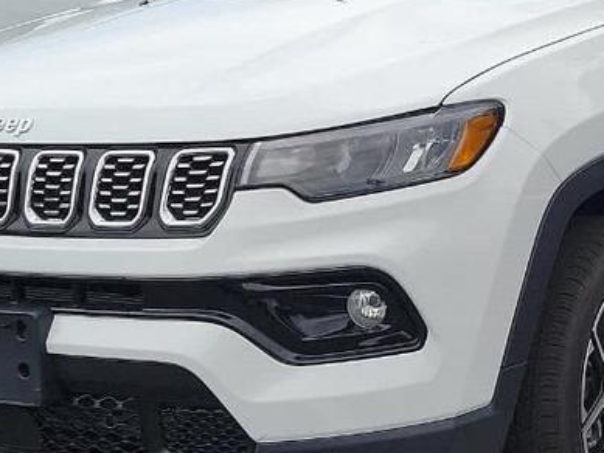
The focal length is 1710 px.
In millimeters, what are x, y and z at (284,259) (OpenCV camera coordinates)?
(-31, 61, 3155)

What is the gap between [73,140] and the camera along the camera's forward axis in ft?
10.9

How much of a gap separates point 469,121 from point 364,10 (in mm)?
633

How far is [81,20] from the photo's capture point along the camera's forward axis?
4223mm

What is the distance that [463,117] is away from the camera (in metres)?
3.27

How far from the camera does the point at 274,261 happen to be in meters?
3.16

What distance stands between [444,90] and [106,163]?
66 cm

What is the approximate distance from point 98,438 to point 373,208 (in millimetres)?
713

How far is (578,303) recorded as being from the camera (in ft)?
11.4

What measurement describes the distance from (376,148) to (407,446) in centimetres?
56

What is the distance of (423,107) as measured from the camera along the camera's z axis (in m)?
3.25

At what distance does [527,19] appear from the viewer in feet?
11.9

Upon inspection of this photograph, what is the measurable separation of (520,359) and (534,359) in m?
0.10

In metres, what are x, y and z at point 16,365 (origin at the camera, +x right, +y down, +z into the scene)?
(-0.54, 0.26, 3.34)

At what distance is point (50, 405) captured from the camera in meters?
3.33

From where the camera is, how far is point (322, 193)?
125 inches

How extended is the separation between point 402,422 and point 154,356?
1.57 feet

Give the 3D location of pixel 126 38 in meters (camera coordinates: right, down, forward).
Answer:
(-0.39, -0.42, 3.86)
